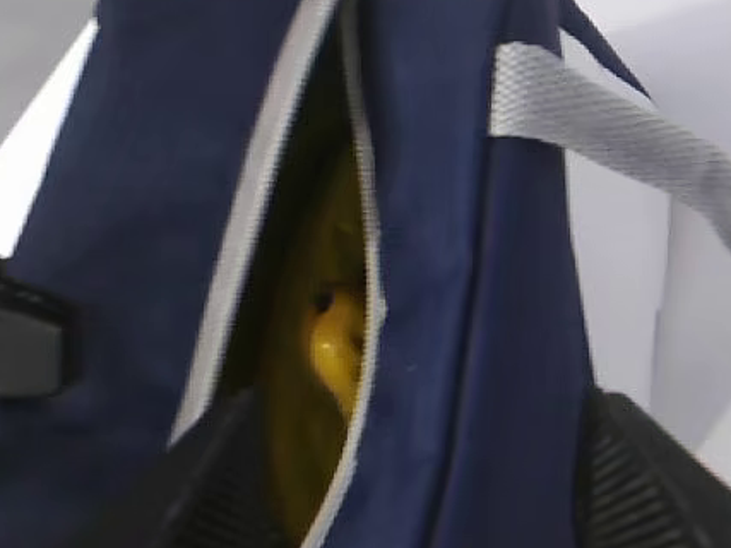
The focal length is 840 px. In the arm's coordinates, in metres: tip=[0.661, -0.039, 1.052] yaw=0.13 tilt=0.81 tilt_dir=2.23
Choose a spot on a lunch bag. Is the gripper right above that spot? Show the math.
Lunch bag: pixel (461, 201)
Going straight down, the gripper lands at: (533, 457)
Offset right in the image ≈ -0.006 m
Offset up in the image ≈ 0.049 m
Image right, in the arm's axes = (cos(yaw), sin(yaw)) = (cos(0.13), sin(0.13)) = (0.992, 0.130)
Image up, in the arm's axes = (-sin(yaw), cos(yaw)) = (-0.130, 0.992)
Move = offset right × image right + offset up × image up = -0.006 × (0.992, 0.130) + 0.049 × (-0.130, 0.992) = (-0.012, 0.048) m
Target = tip + move = (0.661, -0.039) + (-0.012, 0.048) = (0.649, 0.009) m
Length of the move = √((-0.012)² + 0.048²) = 0.049 m
Lined up (within 0.02 m)? 0.049 ≥ 0.02, so no
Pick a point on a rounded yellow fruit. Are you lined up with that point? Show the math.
Rounded yellow fruit: pixel (324, 341)
Going straight down, the gripper lands at: (533, 457)
Offset right in the image ≈ -0.078 m
Offset up in the image ≈ 0.036 m
Image right, in the arm's axes = (cos(yaw), sin(yaw)) = (cos(0.13), sin(0.13)) = (0.992, 0.130)
Image up, in the arm's axes = (-sin(yaw), cos(yaw)) = (-0.130, 0.992)
Move = offset right × image right + offset up × image up = -0.078 × (0.992, 0.130) + 0.036 × (-0.130, 0.992) = (-0.082, 0.026) m
Target = tip + move = (0.661, -0.039) + (-0.082, 0.026) = (0.579, -0.013) m
Length of the move = √((-0.082)² + 0.026²) = 0.086 m
Lined up (within 0.02 m)? 0.086 ≥ 0.02, so no
